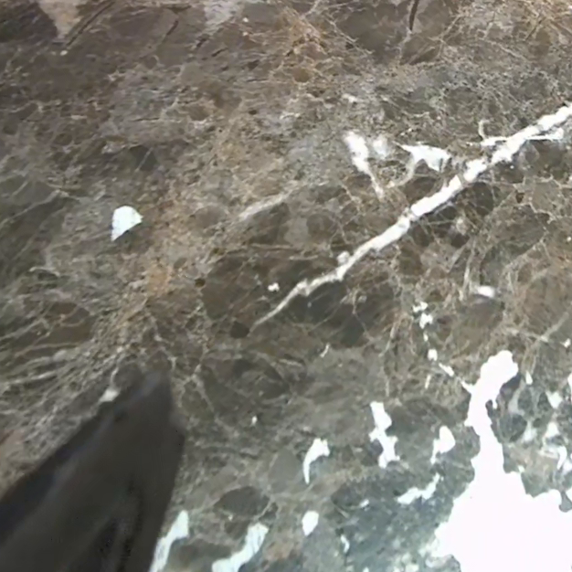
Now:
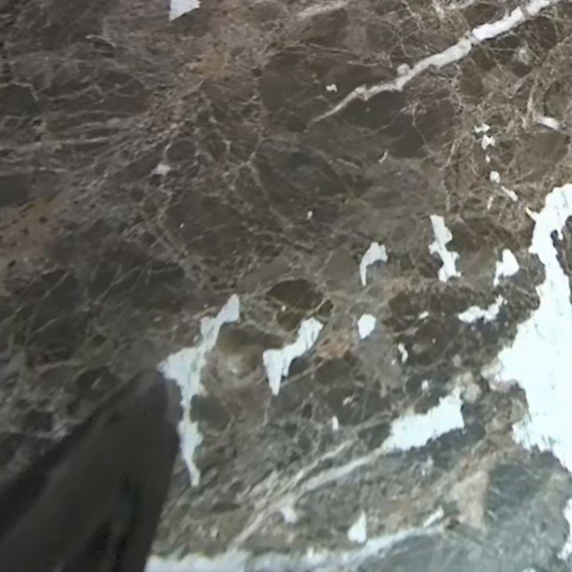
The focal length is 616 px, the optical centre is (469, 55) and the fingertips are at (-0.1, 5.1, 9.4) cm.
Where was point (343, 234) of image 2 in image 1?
[286, 435]
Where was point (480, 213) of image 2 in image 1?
[418, 394]
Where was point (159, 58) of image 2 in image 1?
[103, 282]
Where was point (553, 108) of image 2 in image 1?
[489, 276]
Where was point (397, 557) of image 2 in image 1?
out of view
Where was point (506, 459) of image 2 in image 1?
out of view
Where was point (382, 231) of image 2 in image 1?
[324, 426]
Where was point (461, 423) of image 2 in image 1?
out of view
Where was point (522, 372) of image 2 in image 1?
[456, 546]
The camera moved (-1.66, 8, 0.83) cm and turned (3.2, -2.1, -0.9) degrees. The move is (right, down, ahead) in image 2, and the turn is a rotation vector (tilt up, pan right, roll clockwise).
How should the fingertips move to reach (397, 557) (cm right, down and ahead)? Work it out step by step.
In image 1: out of view, so can't triangulate
Depth ≈ 17.9 cm
Right of the camera ≈ -2.1 cm
Down from the camera ≈ 13.7 cm
From the fingertips = (right, down, depth) - fingertips = (-2.1, 13.7, 17.9) - (-0.1, 5.1, 9.4) = (-2.0, 8.6, 8.5) cm
Would the fingertips close on that exact spot? no
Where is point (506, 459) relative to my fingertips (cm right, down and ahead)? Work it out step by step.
In image 1: out of view, so can't triangulate
Depth ≈ 19.7 cm
Right of the camera ≈ 1.2 cm
Down from the camera ≈ 12.1 cm
From the fingertips = (right, down, depth) - fingertips = (1.2, 12.1, 19.7) - (-0.1, 5.1, 9.4) = (1.3, 7.0, 10.3) cm
Would the fingertips close on that exact spot? no
